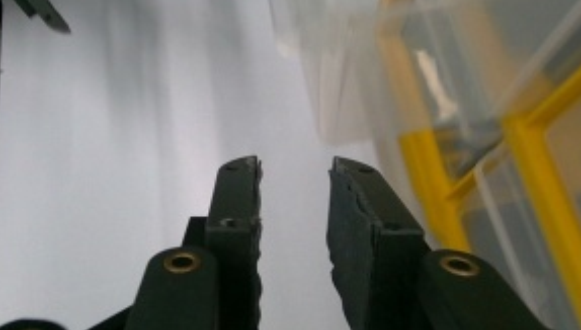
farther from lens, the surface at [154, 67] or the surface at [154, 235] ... The surface at [154, 67]
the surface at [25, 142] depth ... 311 millimetres
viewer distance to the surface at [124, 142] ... 314 millimetres
